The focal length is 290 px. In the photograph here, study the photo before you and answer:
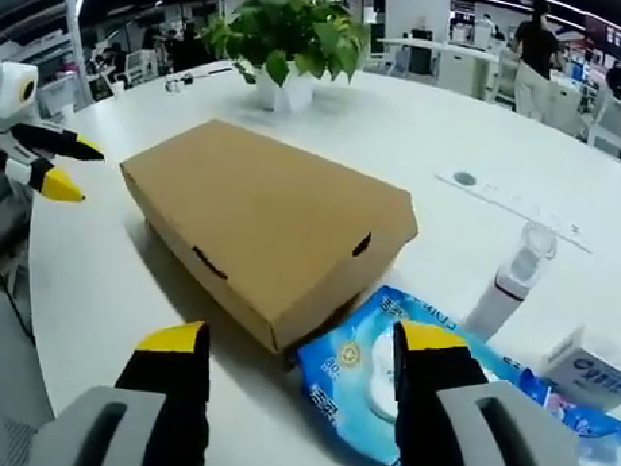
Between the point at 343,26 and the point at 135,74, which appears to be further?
the point at 135,74

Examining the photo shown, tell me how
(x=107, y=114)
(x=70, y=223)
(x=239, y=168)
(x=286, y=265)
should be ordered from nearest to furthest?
(x=286, y=265) < (x=239, y=168) < (x=70, y=223) < (x=107, y=114)

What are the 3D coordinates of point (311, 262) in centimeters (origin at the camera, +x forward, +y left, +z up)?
(17.5, 0.0, -1.8)

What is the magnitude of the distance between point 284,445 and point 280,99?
653mm

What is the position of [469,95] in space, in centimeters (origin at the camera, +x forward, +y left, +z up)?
(231.6, -163.8, 134.4)

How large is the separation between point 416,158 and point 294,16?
0.374 m

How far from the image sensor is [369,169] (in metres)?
0.425

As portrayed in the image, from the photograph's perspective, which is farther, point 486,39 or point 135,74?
point 135,74

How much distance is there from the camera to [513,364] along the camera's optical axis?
15.5 cm

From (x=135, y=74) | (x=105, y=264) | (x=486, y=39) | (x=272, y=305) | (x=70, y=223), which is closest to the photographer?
(x=272, y=305)

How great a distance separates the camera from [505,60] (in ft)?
6.023

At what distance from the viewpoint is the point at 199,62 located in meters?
2.401

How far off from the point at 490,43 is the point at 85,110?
17.731 ft

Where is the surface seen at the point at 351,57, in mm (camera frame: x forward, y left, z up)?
(534, -95, 381)

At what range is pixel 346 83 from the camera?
84.5 centimetres

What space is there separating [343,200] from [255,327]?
11.5cm

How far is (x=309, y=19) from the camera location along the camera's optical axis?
47.3 centimetres

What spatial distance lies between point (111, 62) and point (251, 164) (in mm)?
5891

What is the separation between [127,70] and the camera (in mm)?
3718

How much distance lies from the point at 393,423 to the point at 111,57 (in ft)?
20.469

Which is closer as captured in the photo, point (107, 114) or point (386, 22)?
point (107, 114)

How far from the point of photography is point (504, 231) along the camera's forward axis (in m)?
0.309

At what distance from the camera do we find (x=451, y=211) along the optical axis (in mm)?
345
